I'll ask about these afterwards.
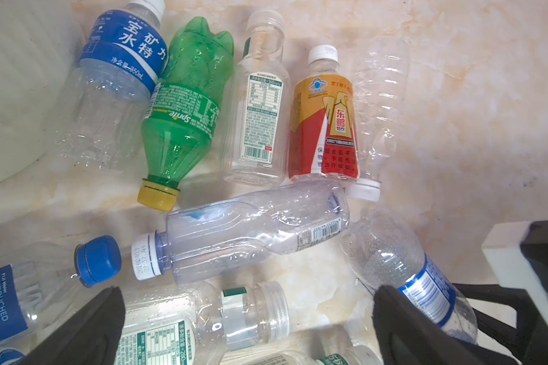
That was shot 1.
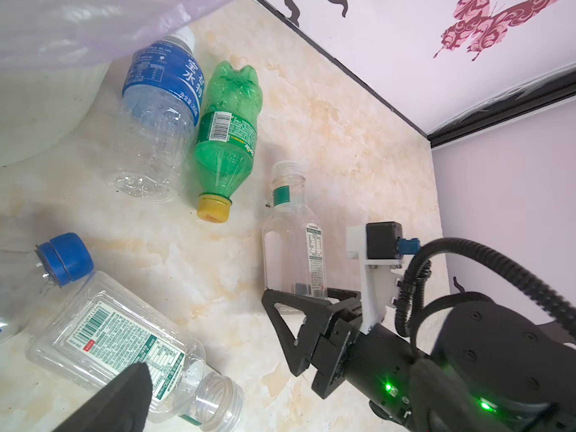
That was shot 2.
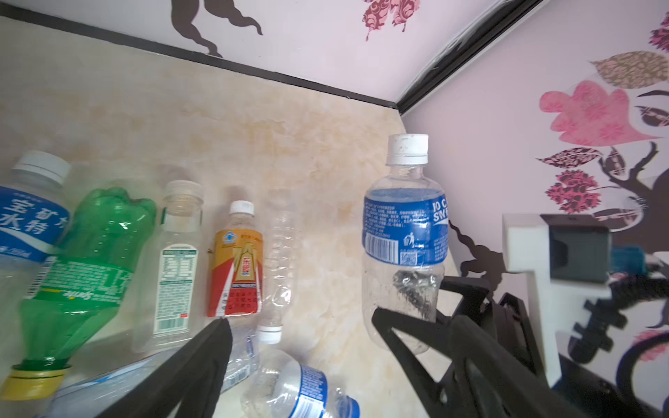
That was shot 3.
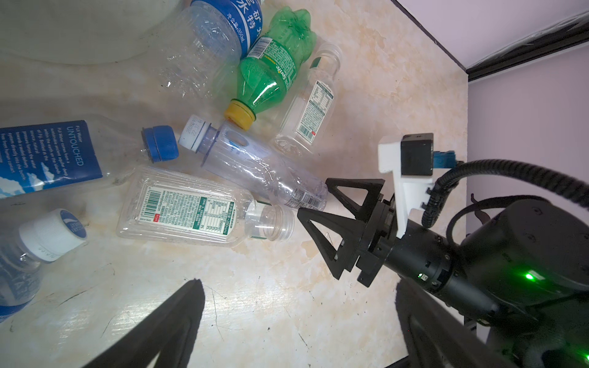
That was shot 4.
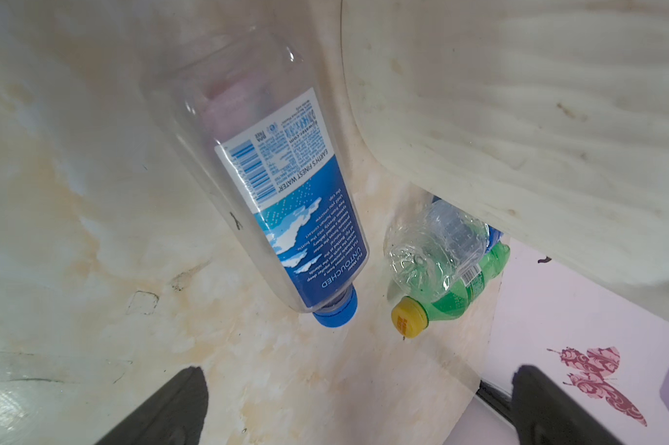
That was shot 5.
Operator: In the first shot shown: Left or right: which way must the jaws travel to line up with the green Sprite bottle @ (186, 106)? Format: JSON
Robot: {"result": "left"}
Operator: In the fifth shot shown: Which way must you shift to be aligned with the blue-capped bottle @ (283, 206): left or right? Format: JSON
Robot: {"result": "left"}
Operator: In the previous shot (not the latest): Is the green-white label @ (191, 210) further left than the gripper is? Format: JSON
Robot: {"result": true}
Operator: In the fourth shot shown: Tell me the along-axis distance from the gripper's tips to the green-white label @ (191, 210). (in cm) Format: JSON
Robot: {"result_cm": 8.5}
